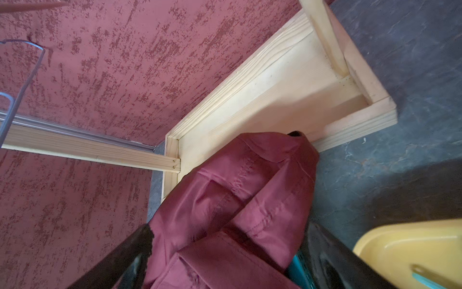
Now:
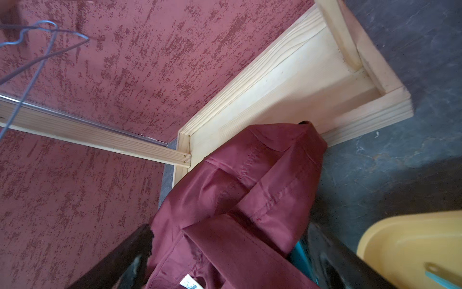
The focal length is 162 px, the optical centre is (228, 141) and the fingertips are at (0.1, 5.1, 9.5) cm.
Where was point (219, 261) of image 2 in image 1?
[217, 285]
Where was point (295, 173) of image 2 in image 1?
[290, 188]
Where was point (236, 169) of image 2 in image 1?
[229, 181]
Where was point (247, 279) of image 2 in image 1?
out of view
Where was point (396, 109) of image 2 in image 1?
[382, 118]
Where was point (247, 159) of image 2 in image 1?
[240, 171]
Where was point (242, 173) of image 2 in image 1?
[236, 185]
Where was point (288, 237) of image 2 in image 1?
[286, 252]
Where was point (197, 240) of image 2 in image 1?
[193, 263]
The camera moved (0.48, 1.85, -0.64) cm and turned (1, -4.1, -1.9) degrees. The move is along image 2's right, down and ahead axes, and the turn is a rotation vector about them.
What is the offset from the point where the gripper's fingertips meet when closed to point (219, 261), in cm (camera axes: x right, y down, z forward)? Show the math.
In image 1: (217, 285)
Lens distortion: small
Without the rotation = (217, 285) rotated by (-1, 4.1, 1.9) degrees = (224, 289)
Shift in y = 289 - 261 = 28 px
Pixels from centre = 289 - 141 = 148 px
Depth = (focal length * move down - pixels from centre * move ahead) / shift = (162 * 1.85 - 148 * (-0.64)) / 28 = (299.7 - (-94.72)) / 28 = 394.42 / 28 = 14.1 cm
Right of the camera: about -0.7 cm
Down from the camera: about 9.8 cm
Offset = (right, down, depth) - fingertips = (-0.7, 9.8, 14.1) - (0.1, 5.1, 9.5) = (-0.8, 4.7, 4.6) cm
Between the fingers? no
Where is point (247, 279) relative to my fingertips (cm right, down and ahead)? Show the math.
In image 1: out of view, so can't triangulate
Estimated depth: about 14.4 cm
Right of the camera: about 1.7 cm
Down from the camera: about 11.5 cm
Offset = (right, down, depth) - fingertips = (1.7, 11.5, 14.4) - (0.1, 5.1, 9.5) = (1.6, 6.4, 4.9) cm
Between the fingers? no
